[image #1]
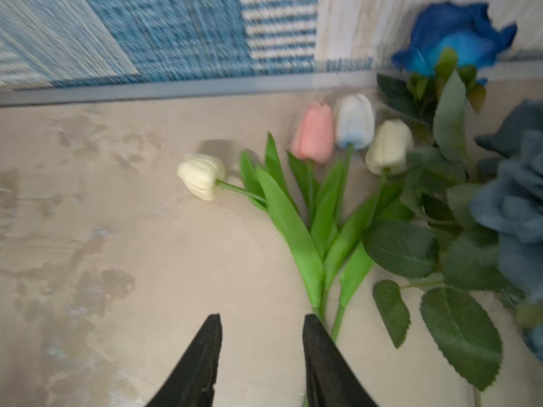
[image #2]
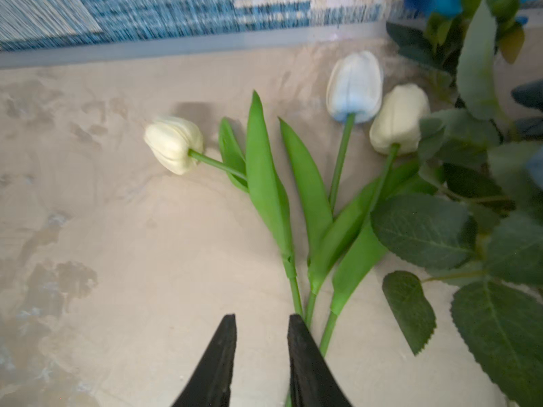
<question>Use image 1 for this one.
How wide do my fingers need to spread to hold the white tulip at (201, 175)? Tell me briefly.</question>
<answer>3.6 centimetres wide.</answer>
